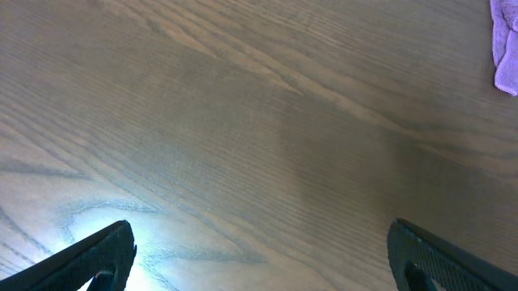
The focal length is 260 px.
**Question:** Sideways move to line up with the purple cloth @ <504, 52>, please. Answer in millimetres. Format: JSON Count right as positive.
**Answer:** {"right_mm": 303}

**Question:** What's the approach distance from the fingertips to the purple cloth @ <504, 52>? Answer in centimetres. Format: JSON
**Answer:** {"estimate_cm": 26.9}

